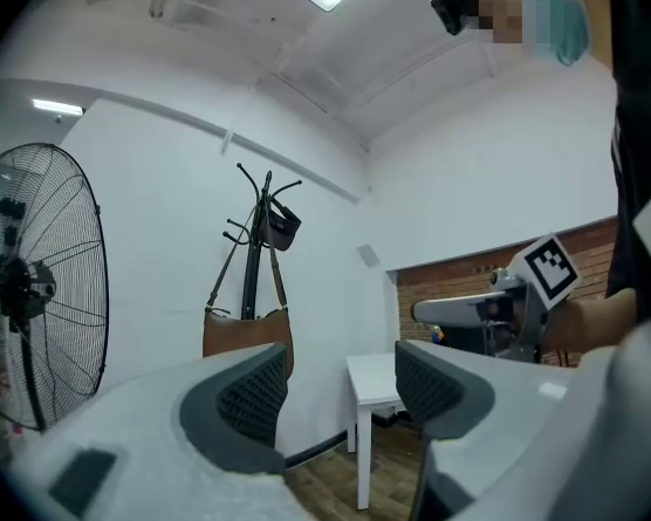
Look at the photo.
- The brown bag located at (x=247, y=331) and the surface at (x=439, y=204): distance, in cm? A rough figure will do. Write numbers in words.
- One hundred fifty-nine centimetres
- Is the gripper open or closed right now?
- The gripper is open, with a clear gap between its jaws.
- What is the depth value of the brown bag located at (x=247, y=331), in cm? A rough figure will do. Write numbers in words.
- Forty-nine centimetres
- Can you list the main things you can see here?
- Fan, coat rack, bags, white table, gripper jaws, black-and-white marker
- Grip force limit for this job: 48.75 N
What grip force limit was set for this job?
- 48.75 N
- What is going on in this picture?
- A gripper's two jaws point into a white-walled room with a large black fan, a rack hung with bags, a small white table and another device carrying a square marker.
